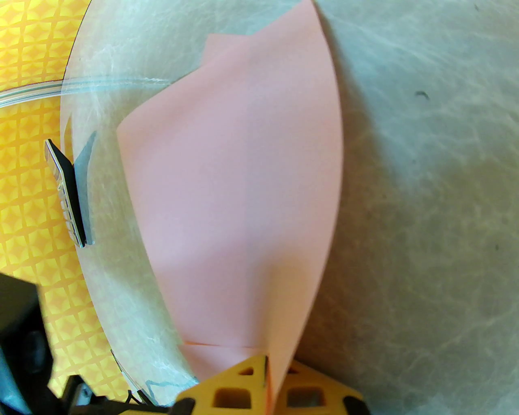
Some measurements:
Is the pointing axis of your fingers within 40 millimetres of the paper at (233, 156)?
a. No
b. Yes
a

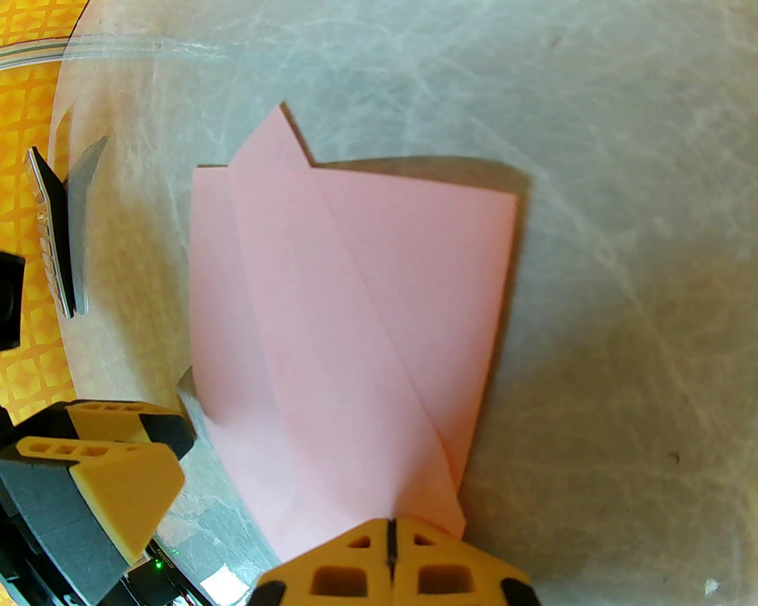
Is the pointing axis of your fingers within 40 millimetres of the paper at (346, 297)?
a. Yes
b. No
b

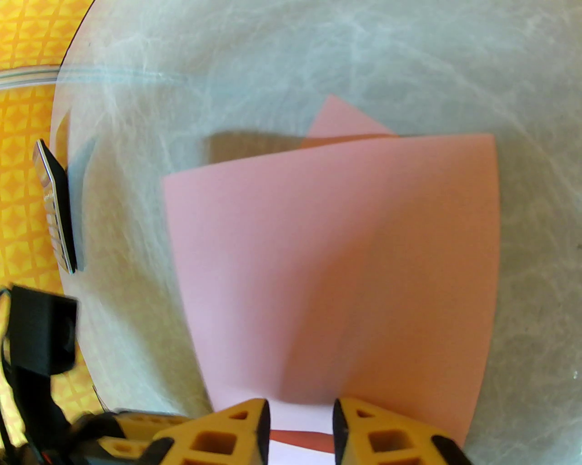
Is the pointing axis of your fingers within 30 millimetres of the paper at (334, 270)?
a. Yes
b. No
b

